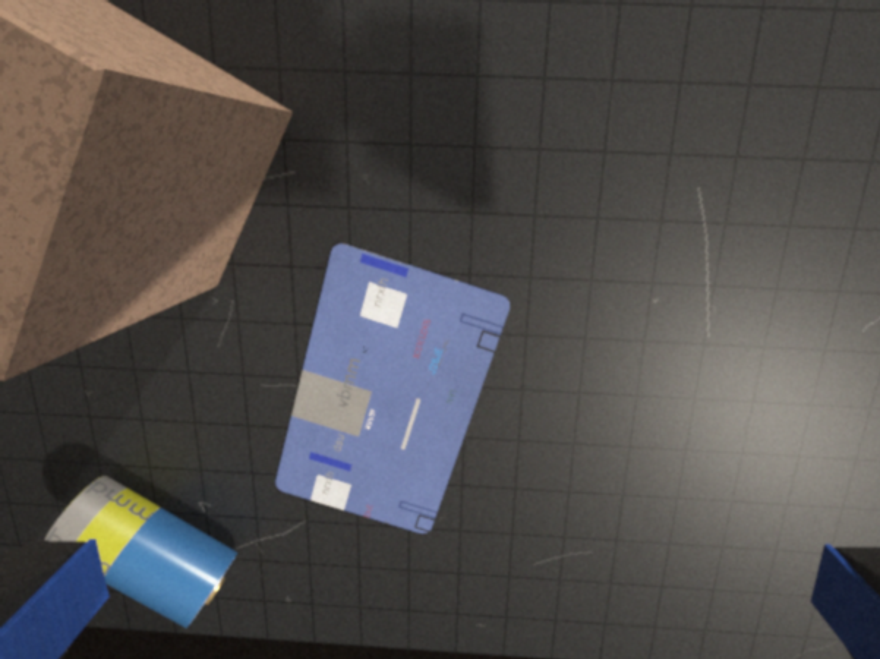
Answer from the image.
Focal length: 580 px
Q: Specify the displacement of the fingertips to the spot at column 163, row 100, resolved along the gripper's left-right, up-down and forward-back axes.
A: Should be 2.0 in left, 2.5 in up and 1.6 in forward.
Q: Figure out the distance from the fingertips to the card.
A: That's about 4.0 in.
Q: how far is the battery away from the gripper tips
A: It measures 5.5 in.
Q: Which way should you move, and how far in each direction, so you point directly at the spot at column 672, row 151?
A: Shift 2.2 in right and 2.2 in up.
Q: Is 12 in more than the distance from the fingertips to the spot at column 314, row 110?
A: yep
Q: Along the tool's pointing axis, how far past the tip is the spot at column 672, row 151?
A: 3.8 in in the pointing direction.
